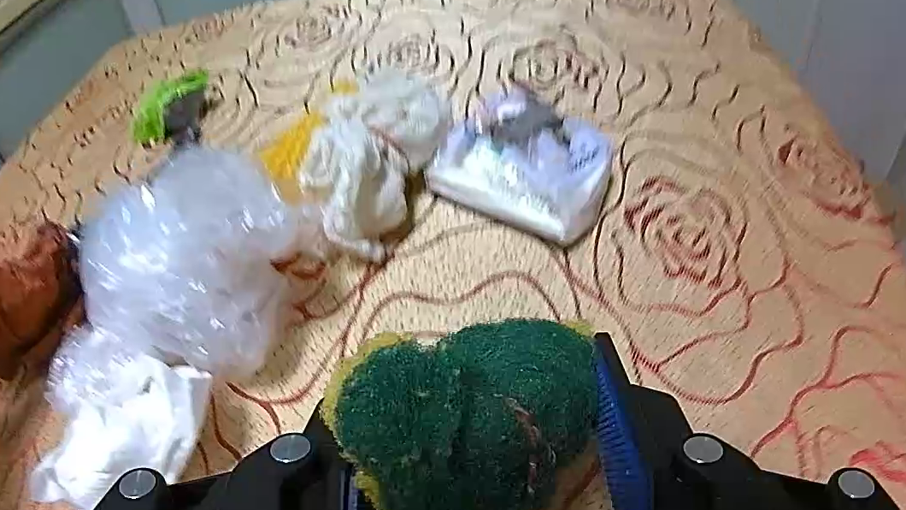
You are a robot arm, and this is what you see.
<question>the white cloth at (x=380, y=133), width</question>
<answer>roughly 4.3 cm</answer>
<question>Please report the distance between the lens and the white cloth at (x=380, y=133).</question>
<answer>roughly 21.3 cm</answer>
